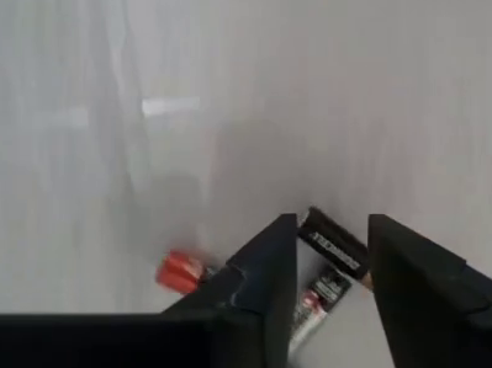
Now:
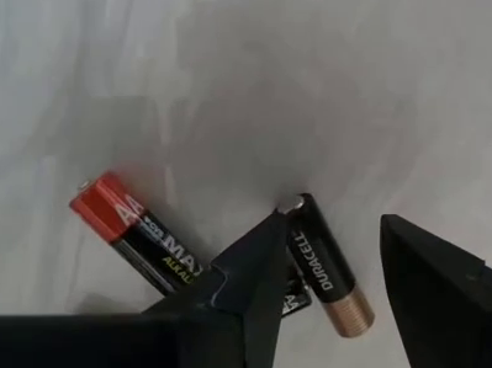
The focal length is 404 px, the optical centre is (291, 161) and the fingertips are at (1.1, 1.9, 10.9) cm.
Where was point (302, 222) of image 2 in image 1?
[314, 226]
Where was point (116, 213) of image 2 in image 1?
[188, 272]
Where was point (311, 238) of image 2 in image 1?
[326, 234]
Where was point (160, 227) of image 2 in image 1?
[213, 268]
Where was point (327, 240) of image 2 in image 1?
[341, 233]
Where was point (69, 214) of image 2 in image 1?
[153, 284]
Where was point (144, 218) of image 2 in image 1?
[205, 268]
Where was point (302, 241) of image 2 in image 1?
[319, 238]
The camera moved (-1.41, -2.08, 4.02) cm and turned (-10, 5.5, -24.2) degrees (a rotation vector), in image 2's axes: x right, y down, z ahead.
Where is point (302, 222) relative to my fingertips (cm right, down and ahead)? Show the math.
In image 1: (314, 226)
Lens distortion: small
Without the rotation = (314, 226) rotated by (10, -5.5, 24.2) degrees = (262, 153)
Parallax in y = 153 - 222 = -69 px
Pixels from centre = 153 - 161 = -8 px
Depth = (focal length * move down - pixels from centre * move ahead) / parallax = (404 * (-2.08) - (-8) * 4.02) / (-69) = (-840.32 - (-32.16)) / (-69) = -808.16 / (-69) = 11.7 cm
Right of the camera = (x - centre x) * depth / focal length = (302 - 291) * 11.7 / 404 = 0.3 cm
Down from the camera = (y - centre y) * depth / focal length = (222 - 161) * 11.7 / 404 = 1.8 cm
From the fingertips = (right, down, depth) - fingertips = (0.3, 1.8, 11.7) - (1.1, 1.9, 10.9) = (-0.8, -0.1, 0.8) cm
If I closed now, would that point be between the fingertips? maybe
